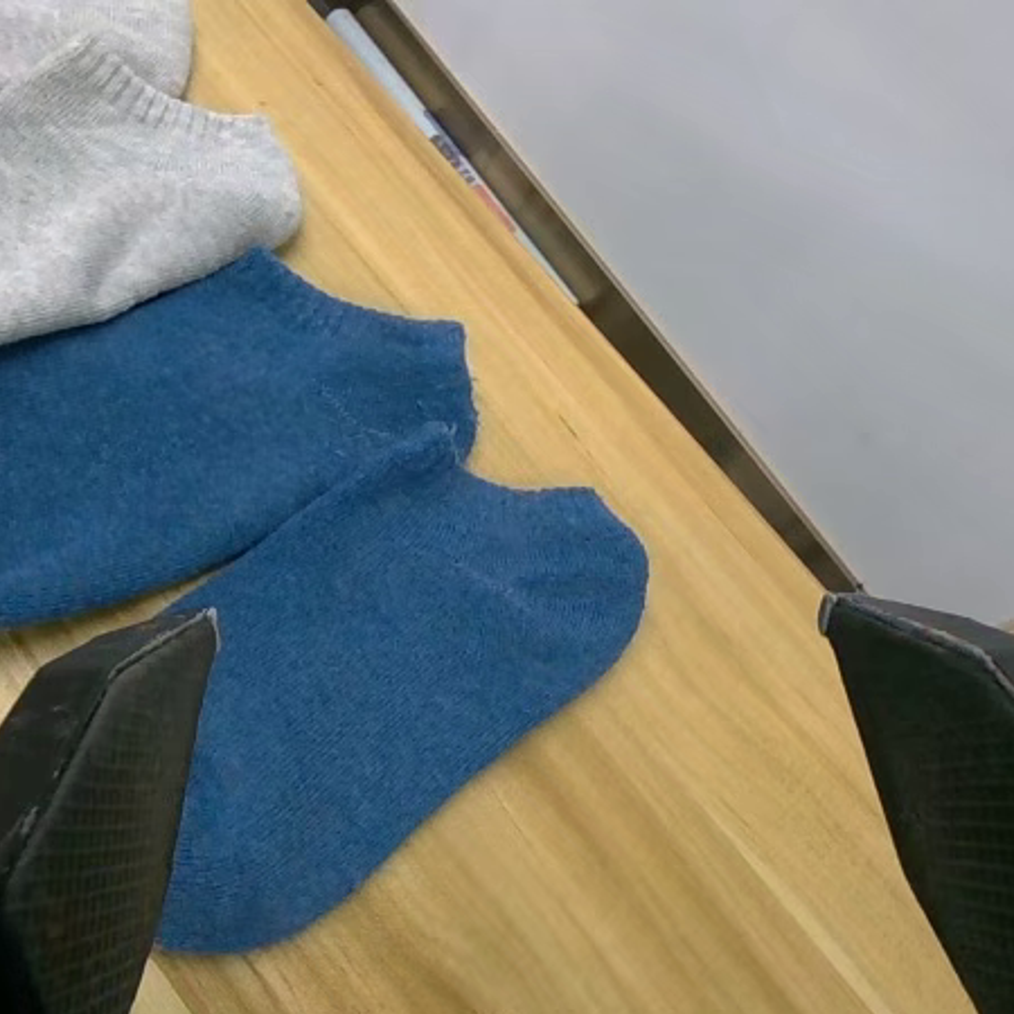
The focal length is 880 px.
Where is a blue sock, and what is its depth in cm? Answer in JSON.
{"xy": [433, 607], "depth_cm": 24.7}
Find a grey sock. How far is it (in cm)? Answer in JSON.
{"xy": [93, 192], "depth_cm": 27.1}
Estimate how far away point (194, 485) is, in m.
0.234
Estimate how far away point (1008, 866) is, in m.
0.070
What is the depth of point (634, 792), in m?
0.241
